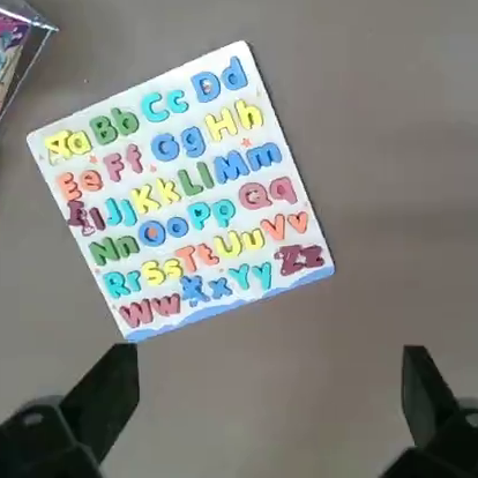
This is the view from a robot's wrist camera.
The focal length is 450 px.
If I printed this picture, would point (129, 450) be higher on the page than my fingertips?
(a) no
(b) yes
a
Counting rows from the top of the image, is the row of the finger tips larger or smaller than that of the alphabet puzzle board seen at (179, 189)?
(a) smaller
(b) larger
b
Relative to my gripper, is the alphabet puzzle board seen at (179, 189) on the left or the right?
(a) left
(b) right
a
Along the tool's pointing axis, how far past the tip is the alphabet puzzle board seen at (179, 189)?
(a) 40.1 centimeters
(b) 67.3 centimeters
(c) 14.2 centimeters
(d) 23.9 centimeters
a
